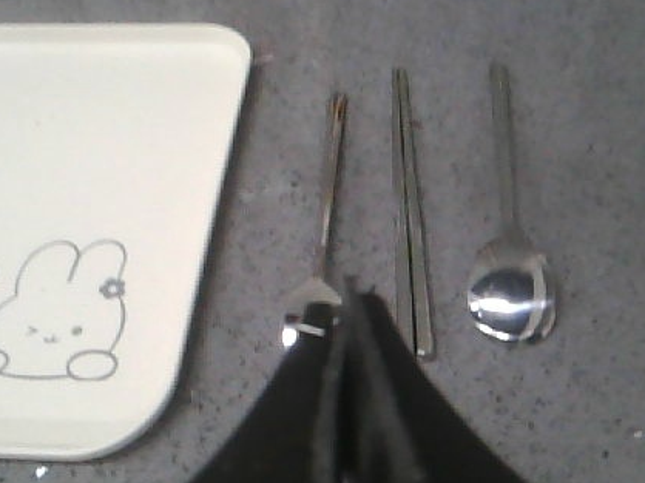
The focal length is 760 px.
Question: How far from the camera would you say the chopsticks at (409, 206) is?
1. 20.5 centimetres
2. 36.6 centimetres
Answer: 2

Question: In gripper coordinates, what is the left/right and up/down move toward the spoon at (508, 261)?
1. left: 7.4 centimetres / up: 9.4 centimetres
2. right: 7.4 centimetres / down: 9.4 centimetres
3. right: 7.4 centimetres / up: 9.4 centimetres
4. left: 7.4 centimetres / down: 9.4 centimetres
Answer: 2

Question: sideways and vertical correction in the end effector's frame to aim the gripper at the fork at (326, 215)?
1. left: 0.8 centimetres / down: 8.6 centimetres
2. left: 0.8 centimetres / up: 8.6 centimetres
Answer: 1

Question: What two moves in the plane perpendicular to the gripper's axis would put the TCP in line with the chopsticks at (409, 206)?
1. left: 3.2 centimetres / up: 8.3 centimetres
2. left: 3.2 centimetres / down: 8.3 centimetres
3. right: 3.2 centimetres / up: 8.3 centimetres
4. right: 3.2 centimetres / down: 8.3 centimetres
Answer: 4

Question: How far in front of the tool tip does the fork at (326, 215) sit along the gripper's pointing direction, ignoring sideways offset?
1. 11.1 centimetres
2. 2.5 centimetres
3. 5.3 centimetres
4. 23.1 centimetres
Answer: 4

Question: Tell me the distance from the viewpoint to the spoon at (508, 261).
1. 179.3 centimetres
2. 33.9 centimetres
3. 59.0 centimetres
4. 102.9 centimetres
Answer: 2

